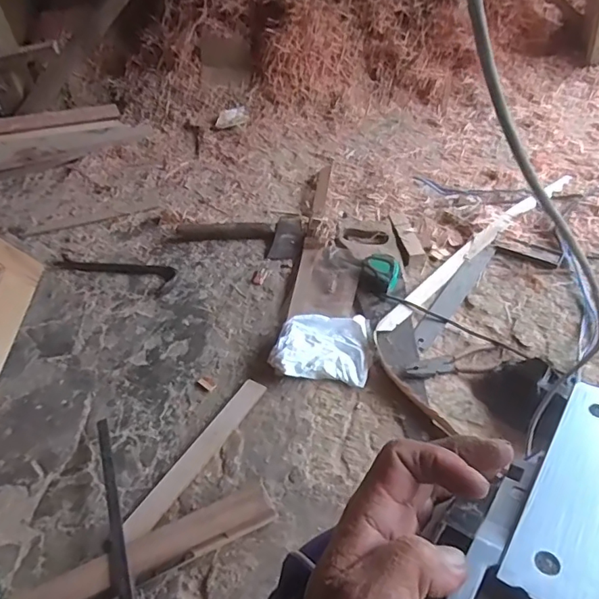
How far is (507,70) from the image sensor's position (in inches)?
58.70

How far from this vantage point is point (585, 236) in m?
1.004

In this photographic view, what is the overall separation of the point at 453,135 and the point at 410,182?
27.8 centimetres

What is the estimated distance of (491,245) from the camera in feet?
3.284

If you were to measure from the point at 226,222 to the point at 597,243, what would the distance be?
0.779 metres

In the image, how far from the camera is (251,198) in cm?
120.5

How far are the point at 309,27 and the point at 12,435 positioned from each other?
1.292 meters

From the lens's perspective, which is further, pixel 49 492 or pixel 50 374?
pixel 50 374

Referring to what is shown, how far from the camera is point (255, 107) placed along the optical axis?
1.496 metres

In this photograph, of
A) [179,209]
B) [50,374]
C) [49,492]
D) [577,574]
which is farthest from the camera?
[179,209]

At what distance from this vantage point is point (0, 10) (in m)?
1.417

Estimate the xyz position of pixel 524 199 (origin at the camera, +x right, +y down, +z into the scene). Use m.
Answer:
(0.485, -0.215, 1.073)

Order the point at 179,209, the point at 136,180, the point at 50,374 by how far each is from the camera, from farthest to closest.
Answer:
the point at 136,180 > the point at 179,209 > the point at 50,374

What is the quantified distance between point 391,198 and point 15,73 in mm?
1137

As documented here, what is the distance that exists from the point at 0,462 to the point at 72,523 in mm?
167

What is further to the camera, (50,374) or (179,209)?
(179,209)

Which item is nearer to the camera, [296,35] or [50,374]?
[50,374]

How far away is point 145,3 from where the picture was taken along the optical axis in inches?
60.64

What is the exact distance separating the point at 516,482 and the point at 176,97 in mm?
1512

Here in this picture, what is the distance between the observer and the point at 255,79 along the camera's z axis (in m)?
1.528

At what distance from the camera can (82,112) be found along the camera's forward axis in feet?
4.932

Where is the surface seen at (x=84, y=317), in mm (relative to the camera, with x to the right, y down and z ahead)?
(-418, 35, 968)

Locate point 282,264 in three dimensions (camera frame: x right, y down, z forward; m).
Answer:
(-0.034, -0.071, 1.021)
